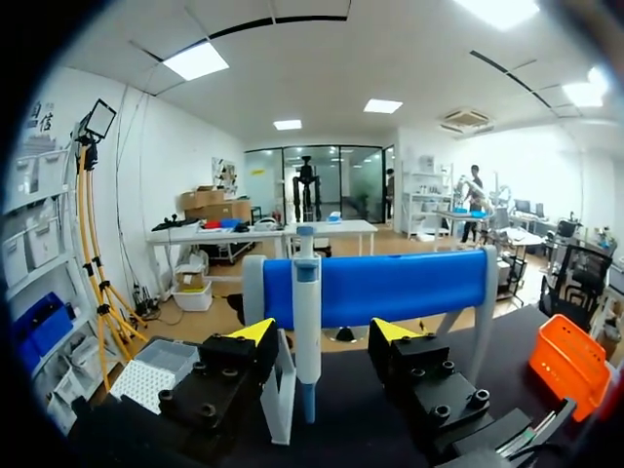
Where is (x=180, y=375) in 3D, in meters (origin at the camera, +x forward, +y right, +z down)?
(0.257, -0.262, 0.243)

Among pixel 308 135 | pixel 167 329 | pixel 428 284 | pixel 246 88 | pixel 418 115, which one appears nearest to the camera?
pixel 428 284

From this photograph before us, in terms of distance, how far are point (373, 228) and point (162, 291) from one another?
2413 millimetres

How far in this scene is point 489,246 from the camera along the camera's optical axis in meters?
0.203

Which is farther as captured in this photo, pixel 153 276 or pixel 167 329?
pixel 153 276

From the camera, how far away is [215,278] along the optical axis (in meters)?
2.053

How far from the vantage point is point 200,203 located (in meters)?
2.668

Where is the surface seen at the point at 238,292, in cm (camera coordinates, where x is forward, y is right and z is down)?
(215.6, -94.6, 54.8)

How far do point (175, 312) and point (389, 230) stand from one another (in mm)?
4701

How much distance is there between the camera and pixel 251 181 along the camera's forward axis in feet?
18.101

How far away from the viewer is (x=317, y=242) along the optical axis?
3.149 meters

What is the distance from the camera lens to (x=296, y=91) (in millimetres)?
2478

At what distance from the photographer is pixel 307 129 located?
15.089 ft

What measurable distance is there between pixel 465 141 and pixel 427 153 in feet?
4.316

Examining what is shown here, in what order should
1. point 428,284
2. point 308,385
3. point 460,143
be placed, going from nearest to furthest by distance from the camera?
1. point 308,385
2. point 428,284
3. point 460,143

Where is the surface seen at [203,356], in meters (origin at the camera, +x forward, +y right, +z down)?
(0.070, -0.052, 0.049)

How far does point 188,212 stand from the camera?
8.822 ft

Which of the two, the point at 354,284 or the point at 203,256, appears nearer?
the point at 354,284

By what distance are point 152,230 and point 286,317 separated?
2221 millimetres

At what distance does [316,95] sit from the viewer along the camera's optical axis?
2660mm

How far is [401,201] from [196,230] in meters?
4.202

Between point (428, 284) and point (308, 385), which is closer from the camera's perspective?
point (308, 385)

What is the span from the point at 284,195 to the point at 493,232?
5107 millimetres
